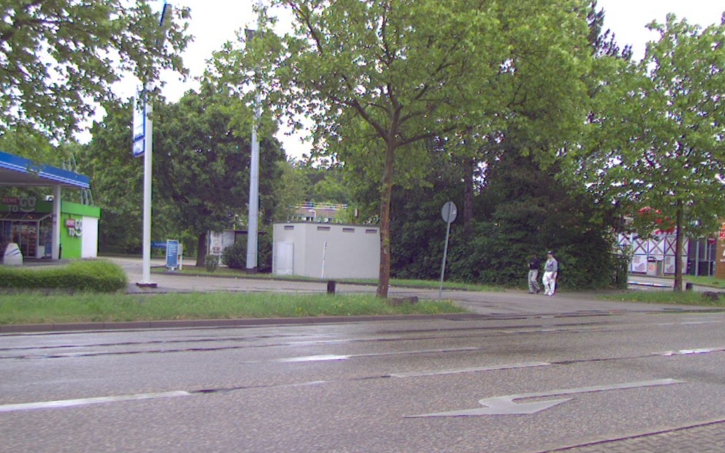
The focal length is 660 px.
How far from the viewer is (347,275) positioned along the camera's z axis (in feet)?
96.3

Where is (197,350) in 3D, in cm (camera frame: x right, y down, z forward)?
(-255, 185, 983)

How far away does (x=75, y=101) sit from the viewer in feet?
41.0

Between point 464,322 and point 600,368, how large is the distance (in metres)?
6.27

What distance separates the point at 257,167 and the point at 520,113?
17589 millimetres

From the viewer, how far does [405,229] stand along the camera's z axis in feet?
124

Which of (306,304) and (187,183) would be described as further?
(187,183)

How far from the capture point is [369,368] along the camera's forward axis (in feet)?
29.7

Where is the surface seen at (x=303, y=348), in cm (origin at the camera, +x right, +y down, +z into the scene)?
(-97, 194, 1068)

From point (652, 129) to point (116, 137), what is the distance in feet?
81.1

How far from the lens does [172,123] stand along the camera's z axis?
103ft

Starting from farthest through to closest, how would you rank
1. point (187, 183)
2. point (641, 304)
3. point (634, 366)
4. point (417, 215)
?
point (417, 215) > point (187, 183) > point (641, 304) > point (634, 366)

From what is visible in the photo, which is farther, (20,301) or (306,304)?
(306,304)

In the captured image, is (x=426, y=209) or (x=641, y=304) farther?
(x=426, y=209)

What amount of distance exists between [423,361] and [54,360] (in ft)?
17.5

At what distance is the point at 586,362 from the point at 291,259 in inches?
881

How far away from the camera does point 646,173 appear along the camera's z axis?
28.7 m

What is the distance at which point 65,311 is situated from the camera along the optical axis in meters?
13.0

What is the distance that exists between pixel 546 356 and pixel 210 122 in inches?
994

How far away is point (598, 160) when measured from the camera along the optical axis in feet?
96.1

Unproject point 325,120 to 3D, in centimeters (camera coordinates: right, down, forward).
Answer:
(-119, -317, 2063)

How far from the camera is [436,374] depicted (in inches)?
347

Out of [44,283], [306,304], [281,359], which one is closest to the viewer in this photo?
[281,359]
